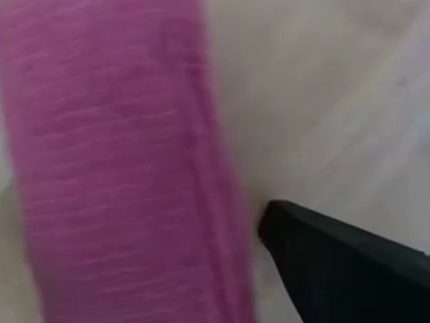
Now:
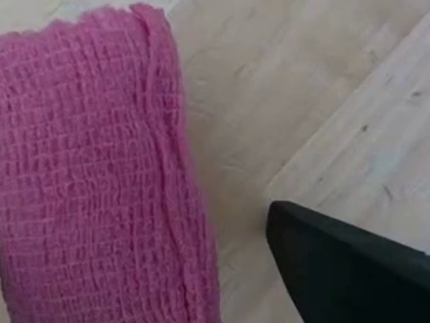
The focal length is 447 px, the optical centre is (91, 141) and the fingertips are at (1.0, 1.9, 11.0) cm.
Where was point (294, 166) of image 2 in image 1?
[328, 124]
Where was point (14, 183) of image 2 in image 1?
[35, 144]
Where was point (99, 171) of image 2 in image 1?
[123, 128]
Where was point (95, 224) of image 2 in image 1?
[120, 184]
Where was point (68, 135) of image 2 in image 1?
[88, 93]
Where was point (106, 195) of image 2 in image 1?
[131, 155]
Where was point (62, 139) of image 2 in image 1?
[83, 97]
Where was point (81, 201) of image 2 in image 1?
[105, 161]
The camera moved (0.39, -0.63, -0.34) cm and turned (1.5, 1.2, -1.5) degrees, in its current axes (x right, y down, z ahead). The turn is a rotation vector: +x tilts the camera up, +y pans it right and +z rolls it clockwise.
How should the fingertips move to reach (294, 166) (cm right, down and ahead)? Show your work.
Same point in image 1: (328, 124)
Lens distortion: small
With the camera's turn undone = (328, 124) rotated by (-1.5, -1.2, 1.5) degrees = (316, 142)
Shift in y = 142 - 166 = -24 px
Pixels from centre = 142 - 141 = 1 px
Depth = (focal length · move down - pixels from centre · move ahead) / shift = (447 · (-0.63) - 1 · (-0.34)) / (-24) = (-281.61 - (-0.34)) / (-24) = -281.27 / (-24) = 11.7 cm
Right of the camera = (x - centre x) · depth / focal length = (294 - 91) · 11.7 / 447 = 5.3 cm
Down from the camera = (y - centre y) · depth / focal length = (166 - 141) · 11.7 / 447 = 0.7 cm
From the fingertips = (right, down, depth) - fingertips = (5.3, 0.7, 11.7) - (1.0, 1.9, 11.0) = (4.3, -1.2, 0.7) cm
Would the fingertips close on that exact spot? maybe
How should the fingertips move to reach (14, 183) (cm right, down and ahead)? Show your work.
Same point in image 1: (35, 144)
Lens distortion: small
With the camera's turn undone = (35, 144) rotated by (-1.5, -1.2, 1.5) degrees = (25, 154)
Shift in y = 154 - 183 = -29 px
Pixels from centre = 154 - 141 = 13 px
Depth = (focal length · move down - pixels from centre · move ahead) / shift = (447 · (-0.63) - 13 · (-0.34)) / (-29) = (-281.61 - (-4.42)) / (-29) = -277.19 / (-29) = 9.6 cm
Right of the camera = (x - centre x) · depth / focal length = (14 - 91) · 9.6 / 447 = -1.7 cm
Down from the camera = (y - centre y) · depth / focal length = (183 - 141) · 9.6 / 447 = 0.9 cm
From the fingertips = (right, down, depth) - fingertips = (-1.7, 0.9, 9.6) - (1.0, 1.9, 11.0) = (-2.7, -1.0, -1.4) cm
Would the fingertips close on that exact spot? maybe
